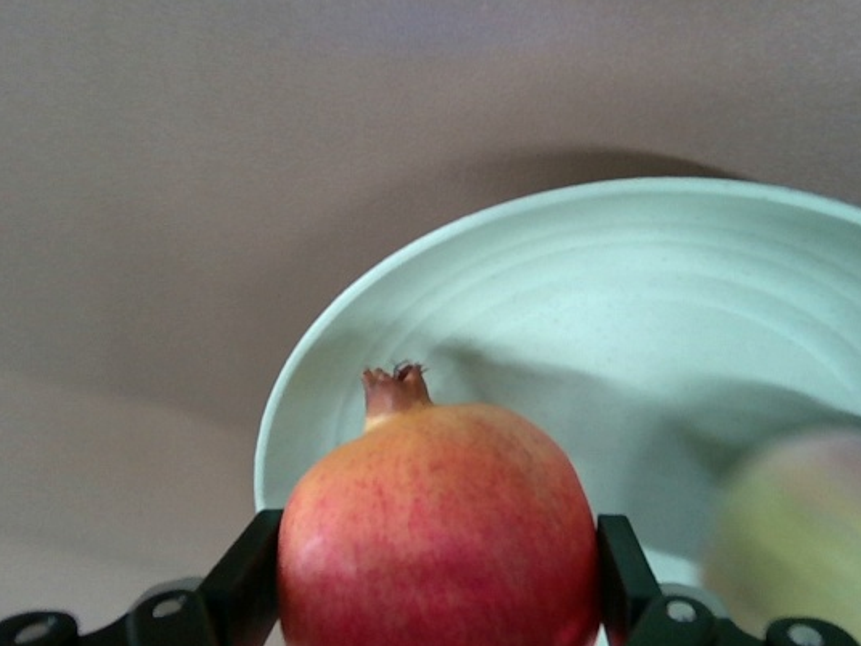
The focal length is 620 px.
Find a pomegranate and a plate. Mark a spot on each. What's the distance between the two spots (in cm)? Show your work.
Pomegranate: at (437, 540), depth ≈ 11.7 cm
Plate: at (672, 323), depth ≈ 16.6 cm
Offset in the image plane ≈ 7.1 cm
Depth offset = 16.6 − 11.7 = 4.9 cm
Total distance = √(offset in the image plane² + depth offset²) = √(7.1² + 4.9²) = 8.6 cm
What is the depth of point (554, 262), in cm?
16.2
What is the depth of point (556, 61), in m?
0.147
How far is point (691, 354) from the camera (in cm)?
17.0
